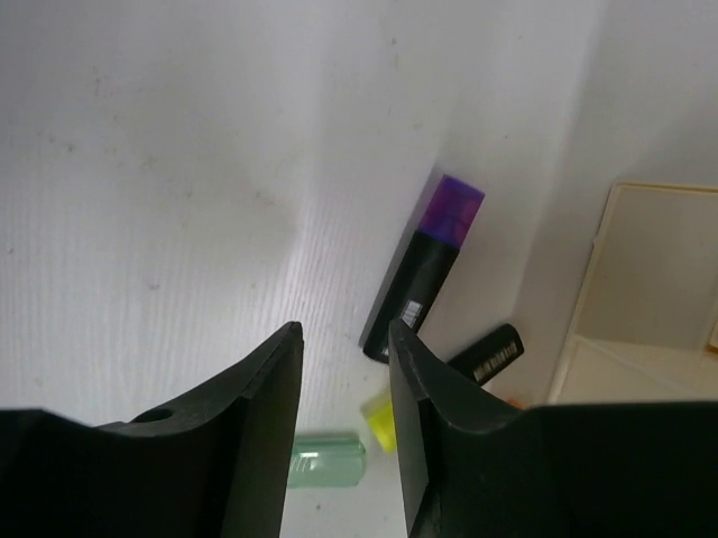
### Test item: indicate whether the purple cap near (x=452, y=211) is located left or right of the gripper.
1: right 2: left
1: right

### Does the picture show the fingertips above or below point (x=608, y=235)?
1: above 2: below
2: below

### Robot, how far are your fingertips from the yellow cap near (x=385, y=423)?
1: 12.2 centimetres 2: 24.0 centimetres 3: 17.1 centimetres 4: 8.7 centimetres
1: 12.2 centimetres

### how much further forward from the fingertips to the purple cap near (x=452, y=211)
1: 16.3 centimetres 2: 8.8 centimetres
2: 8.8 centimetres

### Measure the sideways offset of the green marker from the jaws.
Left: 1.3 centimetres

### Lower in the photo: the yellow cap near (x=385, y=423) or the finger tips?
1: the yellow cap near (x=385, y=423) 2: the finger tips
1: the yellow cap near (x=385, y=423)

